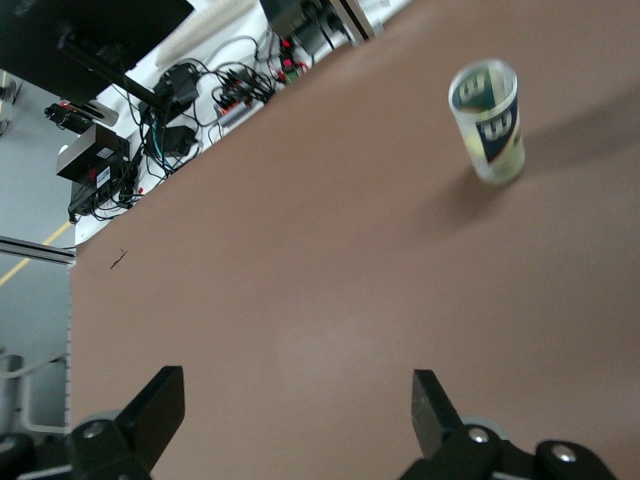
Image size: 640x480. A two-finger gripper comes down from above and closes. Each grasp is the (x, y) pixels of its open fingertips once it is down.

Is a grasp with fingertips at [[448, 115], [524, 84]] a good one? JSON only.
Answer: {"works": true}

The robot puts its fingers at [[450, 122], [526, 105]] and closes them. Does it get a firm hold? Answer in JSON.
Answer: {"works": true}

